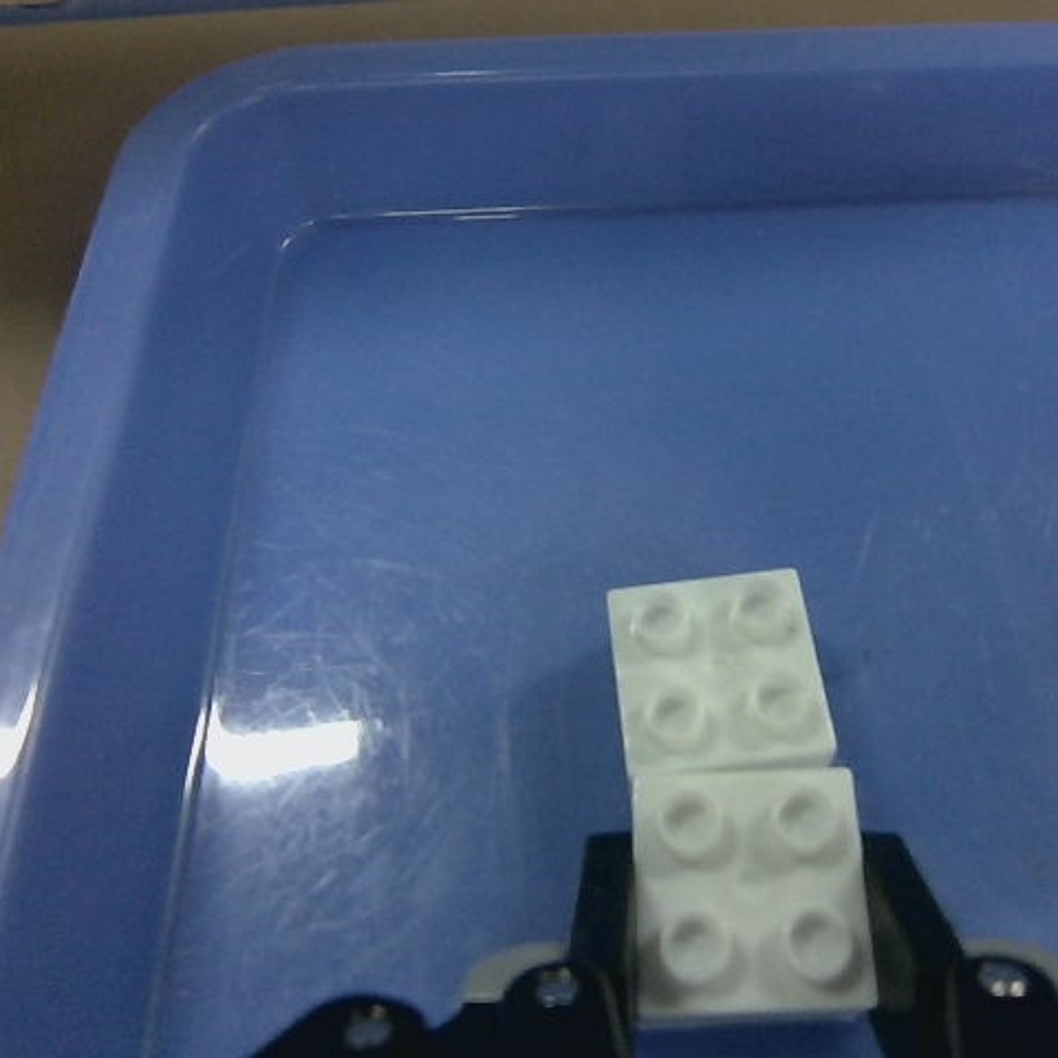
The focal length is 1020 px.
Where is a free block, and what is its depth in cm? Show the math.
Position in the image: (717, 673)
Edge pixels: (618, 689), (817, 664)
Apparent size = √((817 − 618)² + (689 − 664)²) = 201 px
Real size ≈ 3.1 cm
Depth = focal length × real size ÷ apparent size = 1020 × 3.1 ÷ 201 = 15.7 cm
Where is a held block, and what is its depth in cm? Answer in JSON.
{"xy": [750, 907], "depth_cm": 14.0}
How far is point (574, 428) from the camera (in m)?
0.211
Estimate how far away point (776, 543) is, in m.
0.197
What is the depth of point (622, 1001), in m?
0.122
